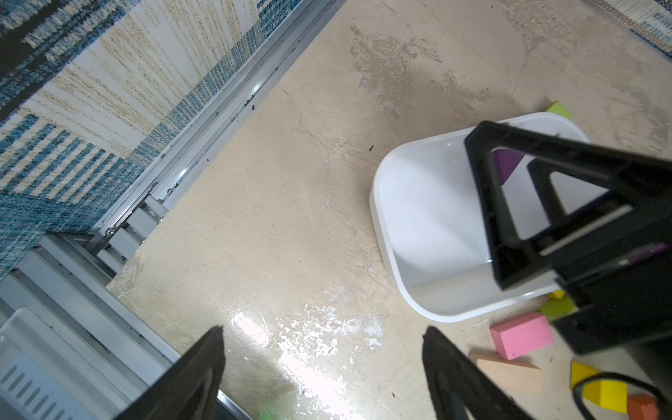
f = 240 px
1. Is the bin near 418,225 found on the right side of the jaws from the camera's view? Reply YES or NO.
YES
2. remaining TCP advance to the bin near 418,225? Reply in plain English.
Moving straight along its axis, the tool tip reaches the level of the bin near 418,225 after 180 millimeters.
